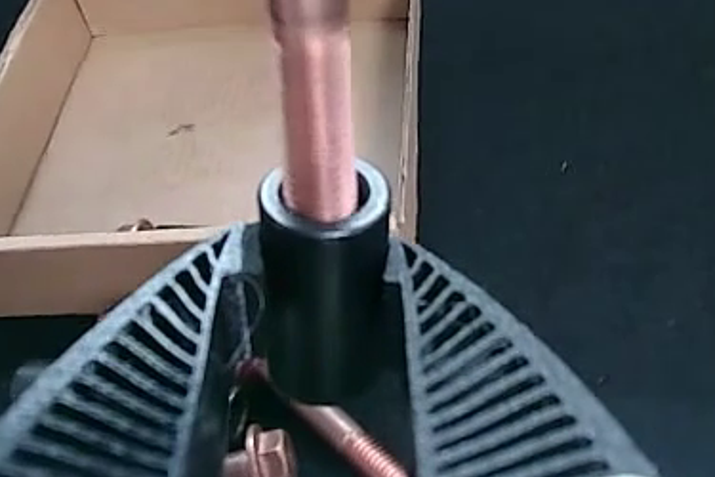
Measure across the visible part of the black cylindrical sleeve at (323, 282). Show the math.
Real size ≈ 1.8 cm
Endpoints: (263, 281), (387, 284)
Size in pixels = √((387 - 263)² + (284 - 281)²) = 124 px
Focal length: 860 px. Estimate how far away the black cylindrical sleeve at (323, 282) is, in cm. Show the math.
Depth = focal length · real size / size in pixels = 860 · 1.8 / 124 = 12.5 cm
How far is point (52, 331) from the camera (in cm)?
31.0
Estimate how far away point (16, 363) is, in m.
0.304
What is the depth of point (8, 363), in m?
0.304
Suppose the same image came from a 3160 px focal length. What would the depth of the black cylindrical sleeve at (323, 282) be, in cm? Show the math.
Depth = focal length · real size / size in pixels = 3160 · 1.8 / 124 = 45.9 cm
